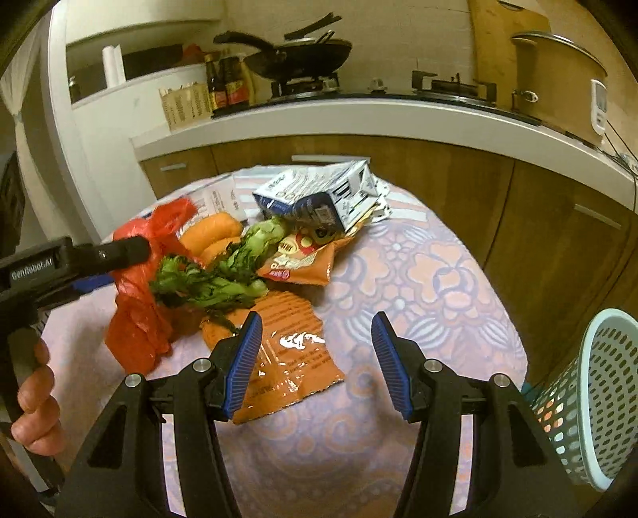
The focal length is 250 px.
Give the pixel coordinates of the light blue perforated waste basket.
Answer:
[598,398]

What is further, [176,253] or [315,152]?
[315,152]

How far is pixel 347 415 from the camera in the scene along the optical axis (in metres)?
0.120

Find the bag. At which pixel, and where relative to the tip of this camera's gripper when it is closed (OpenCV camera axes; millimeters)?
(137, 318), offset (-127, 5, 4)

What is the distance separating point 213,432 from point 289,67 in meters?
0.687

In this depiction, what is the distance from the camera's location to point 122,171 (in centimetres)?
57.6

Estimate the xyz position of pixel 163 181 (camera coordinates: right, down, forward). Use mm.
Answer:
(-495, -249, 644)

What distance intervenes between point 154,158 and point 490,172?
0.837 metres

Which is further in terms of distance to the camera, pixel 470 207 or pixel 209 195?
pixel 470 207

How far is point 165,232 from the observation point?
14.0cm

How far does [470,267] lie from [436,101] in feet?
0.996

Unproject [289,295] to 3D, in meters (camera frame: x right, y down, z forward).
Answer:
(-0.021, 0.026, 0.179)

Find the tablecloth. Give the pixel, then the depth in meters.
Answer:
(419, 287), 0.183 meters

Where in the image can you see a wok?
[302, 55]

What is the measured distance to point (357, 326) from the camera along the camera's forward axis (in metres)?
0.164

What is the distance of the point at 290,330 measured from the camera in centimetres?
15.3

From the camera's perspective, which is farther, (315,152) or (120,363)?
(315,152)

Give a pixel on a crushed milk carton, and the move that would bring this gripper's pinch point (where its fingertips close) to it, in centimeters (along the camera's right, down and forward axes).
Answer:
(319, 199), offset (-0.1, -8.2, 5.3)

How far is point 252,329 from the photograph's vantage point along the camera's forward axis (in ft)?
0.340

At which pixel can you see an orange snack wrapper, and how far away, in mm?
(287,351), 145 mm

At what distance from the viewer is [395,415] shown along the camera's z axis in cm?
11.6

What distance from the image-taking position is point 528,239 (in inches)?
12.15

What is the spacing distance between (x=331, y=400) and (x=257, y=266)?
0.119 meters
